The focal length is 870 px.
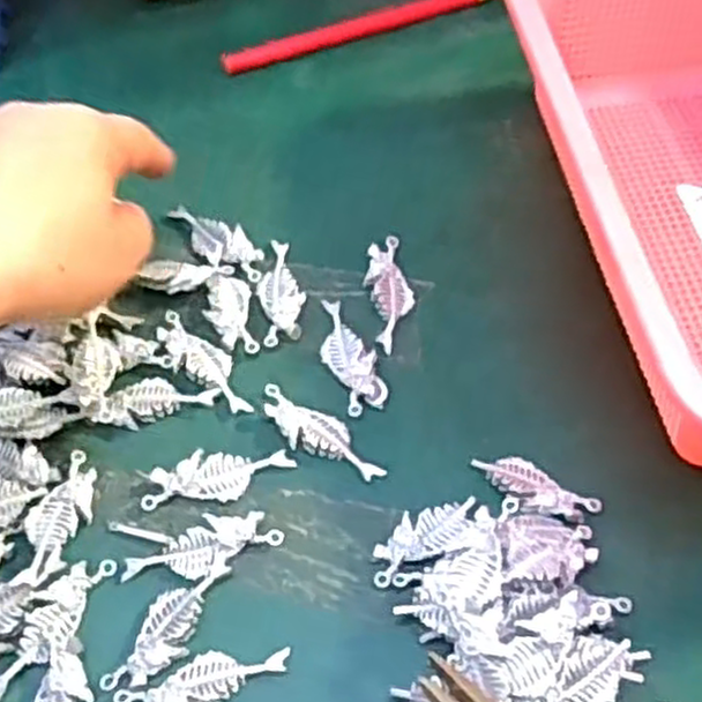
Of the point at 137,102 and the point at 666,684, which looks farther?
the point at 137,102

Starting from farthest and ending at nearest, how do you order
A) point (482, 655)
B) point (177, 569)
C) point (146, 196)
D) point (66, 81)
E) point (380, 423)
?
1. point (66, 81)
2. point (146, 196)
3. point (380, 423)
4. point (177, 569)
5. point (482, 655)

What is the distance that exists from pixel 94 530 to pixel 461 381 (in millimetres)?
156

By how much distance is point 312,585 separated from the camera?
316mm

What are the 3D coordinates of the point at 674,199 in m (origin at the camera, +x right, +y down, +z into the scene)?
(0.149, -0.070, 0.407)

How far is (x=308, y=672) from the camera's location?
0.30m

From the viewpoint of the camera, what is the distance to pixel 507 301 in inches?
15.11

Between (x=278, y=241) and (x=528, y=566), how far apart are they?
7.23 inches

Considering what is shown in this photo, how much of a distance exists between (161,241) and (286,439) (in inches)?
4.84

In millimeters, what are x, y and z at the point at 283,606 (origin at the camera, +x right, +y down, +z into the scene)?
(-24, 91, 311)

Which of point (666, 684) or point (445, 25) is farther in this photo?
point (445, 25)

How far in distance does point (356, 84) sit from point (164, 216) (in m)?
0.13

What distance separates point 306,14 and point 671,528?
1.086 feet

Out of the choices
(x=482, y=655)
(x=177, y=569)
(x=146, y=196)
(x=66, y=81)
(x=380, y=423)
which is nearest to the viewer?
(x=482, y=655)

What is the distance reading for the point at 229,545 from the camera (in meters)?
0.32

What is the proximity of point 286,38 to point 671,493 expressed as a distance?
1.002 ft

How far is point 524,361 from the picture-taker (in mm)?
366

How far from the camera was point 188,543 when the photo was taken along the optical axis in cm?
31.7

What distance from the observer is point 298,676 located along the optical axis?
29.8 centimetres

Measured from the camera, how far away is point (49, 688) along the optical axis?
0.947ft

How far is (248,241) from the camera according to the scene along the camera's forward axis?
39.4 centimetres

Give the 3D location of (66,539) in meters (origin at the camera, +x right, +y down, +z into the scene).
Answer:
(-0.104, 0.069, 0.316)

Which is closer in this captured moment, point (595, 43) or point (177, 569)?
point (177, 569)
